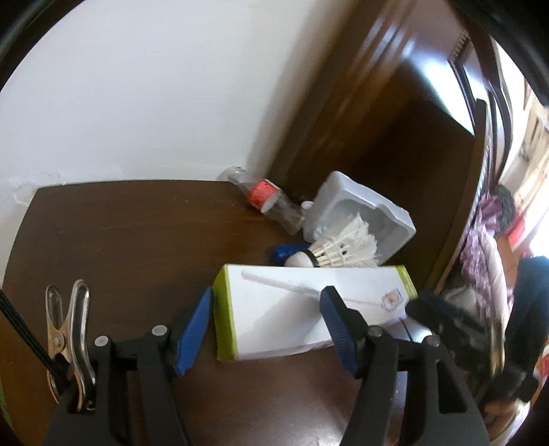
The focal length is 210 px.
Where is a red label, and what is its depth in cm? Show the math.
Position in the image: (264, 189)
Opposite edges: (251, 205), (270, 182)
Size in pixels = √((270 − 251)² + (205 − 182)²) = 30 px
Physical size ≈ 3.0 cm
Depth = focal length × physical size ÷ size in pixels = 210 × 3.0 ÷ 30 = 21.0 cm
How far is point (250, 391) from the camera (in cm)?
10.7
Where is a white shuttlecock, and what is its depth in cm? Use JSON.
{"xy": [347, 243], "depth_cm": 16.8}
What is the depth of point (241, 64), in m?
0.138
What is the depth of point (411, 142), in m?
0.229
